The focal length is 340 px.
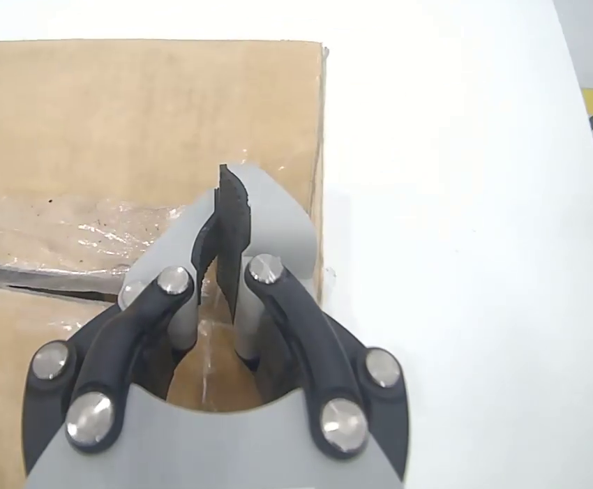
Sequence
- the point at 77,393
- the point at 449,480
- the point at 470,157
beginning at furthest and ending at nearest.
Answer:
the point at 470,157
the point at 449,480
the point at 77,393

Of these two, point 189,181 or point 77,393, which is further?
point 189,181

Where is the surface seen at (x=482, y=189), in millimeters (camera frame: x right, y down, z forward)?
(153, -46, 302)

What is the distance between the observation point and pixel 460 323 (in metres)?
0.28

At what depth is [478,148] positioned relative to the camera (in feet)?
1.02

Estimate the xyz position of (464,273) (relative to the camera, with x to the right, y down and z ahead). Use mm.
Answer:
(128, 21, 288)

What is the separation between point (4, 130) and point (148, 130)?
79mm

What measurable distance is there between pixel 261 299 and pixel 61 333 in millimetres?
91

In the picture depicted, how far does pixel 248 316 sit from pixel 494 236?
26.6 cm

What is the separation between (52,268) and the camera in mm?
124

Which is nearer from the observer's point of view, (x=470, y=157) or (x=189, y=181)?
(x=189, y=181)

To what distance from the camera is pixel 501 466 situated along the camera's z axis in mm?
262

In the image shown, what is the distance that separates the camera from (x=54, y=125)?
0.14m

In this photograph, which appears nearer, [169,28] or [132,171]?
[132,171]

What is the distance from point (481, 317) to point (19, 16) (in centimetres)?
62.8

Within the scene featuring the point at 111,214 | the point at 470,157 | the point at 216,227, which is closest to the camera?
the point at 216,227

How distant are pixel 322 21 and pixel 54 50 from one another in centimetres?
28.5

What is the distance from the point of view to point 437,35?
334 millimetres

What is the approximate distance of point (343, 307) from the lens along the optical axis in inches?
11.08

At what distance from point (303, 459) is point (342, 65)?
34.5 cm

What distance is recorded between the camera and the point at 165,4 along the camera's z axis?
1.131 feet

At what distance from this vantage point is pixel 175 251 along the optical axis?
0.09 m

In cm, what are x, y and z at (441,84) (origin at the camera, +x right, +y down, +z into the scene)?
(13.8, -15.1, 32.2)
